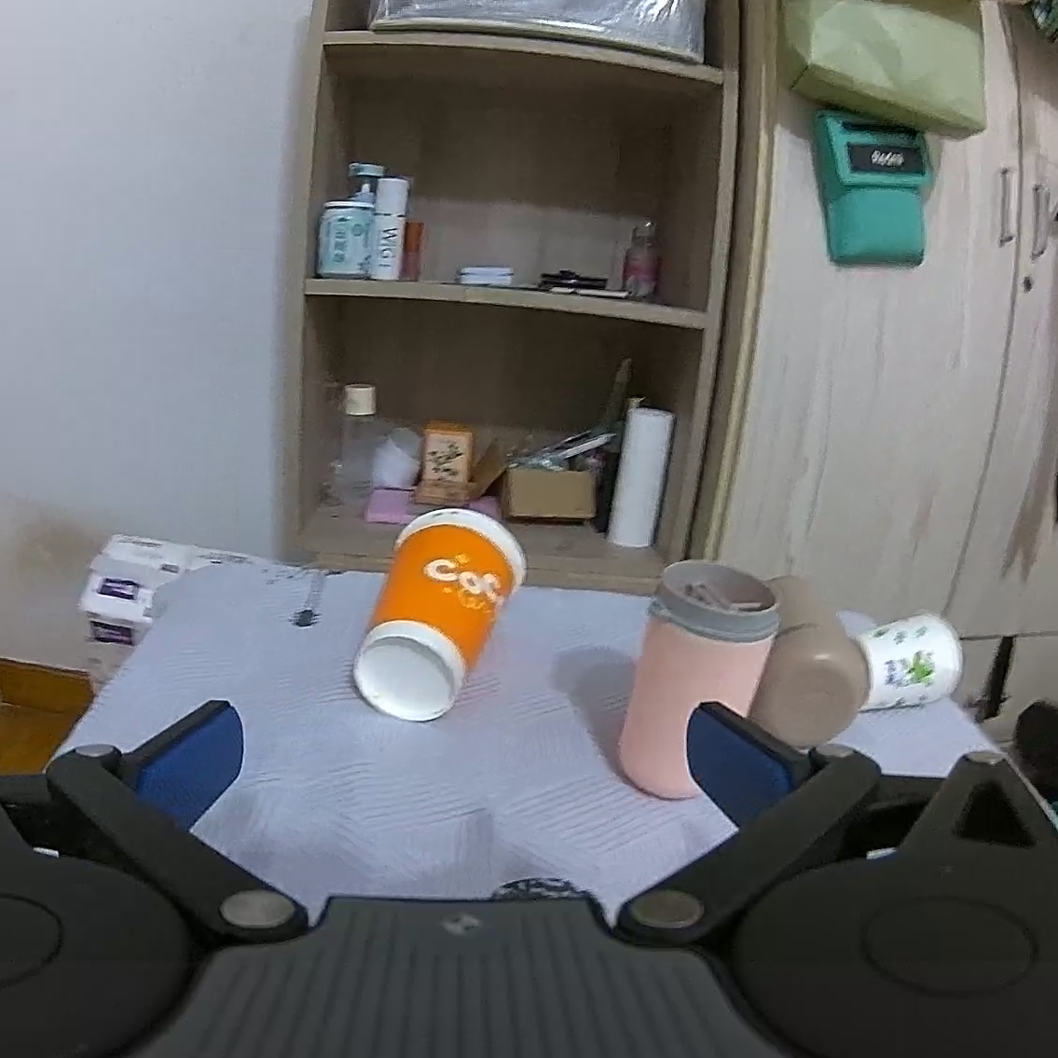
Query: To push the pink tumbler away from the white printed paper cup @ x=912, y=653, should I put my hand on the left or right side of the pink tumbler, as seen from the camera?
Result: right
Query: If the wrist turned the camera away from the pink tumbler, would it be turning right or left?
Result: left
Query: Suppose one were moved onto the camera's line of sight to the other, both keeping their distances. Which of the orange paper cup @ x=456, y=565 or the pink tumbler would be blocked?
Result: the orange paper cup
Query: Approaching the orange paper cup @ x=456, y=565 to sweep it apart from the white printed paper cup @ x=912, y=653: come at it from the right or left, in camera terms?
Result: right
